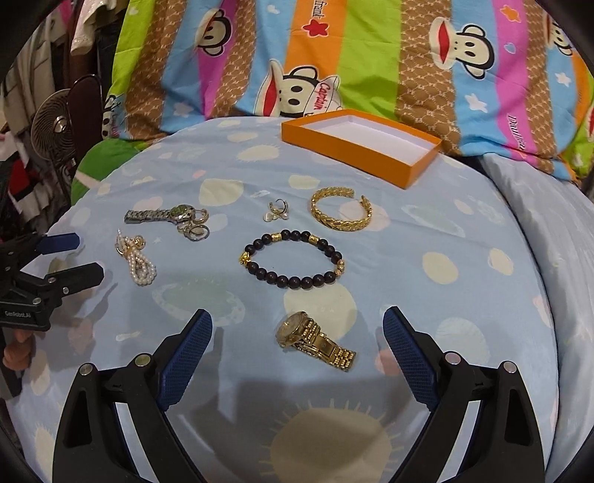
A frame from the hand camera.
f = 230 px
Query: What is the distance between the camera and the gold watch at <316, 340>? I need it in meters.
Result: 0.117 m
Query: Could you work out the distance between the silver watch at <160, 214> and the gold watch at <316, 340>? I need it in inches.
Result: 7.8 in
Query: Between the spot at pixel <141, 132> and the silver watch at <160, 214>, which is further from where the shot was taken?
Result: the spot at pixel <141, 132>
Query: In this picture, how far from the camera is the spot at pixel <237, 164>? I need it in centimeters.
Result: 28.0 cm
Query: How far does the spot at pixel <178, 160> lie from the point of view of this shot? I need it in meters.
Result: 0.303 m
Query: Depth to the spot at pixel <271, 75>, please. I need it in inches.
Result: 17.7 in
